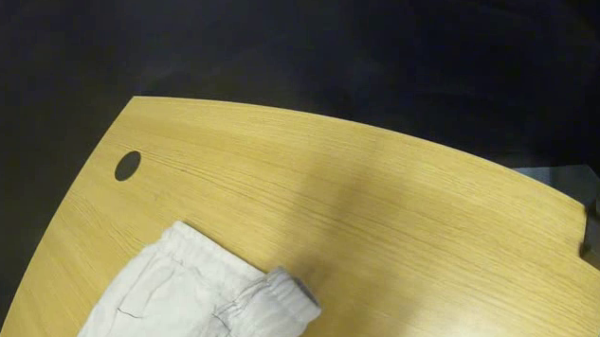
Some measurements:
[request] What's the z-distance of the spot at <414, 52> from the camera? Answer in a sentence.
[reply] I'd estimate 678 mm.
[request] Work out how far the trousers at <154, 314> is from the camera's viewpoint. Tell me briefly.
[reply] Looks like 231 mm.
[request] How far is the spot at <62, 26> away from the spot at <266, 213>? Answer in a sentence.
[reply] The distance is about 444 mm.
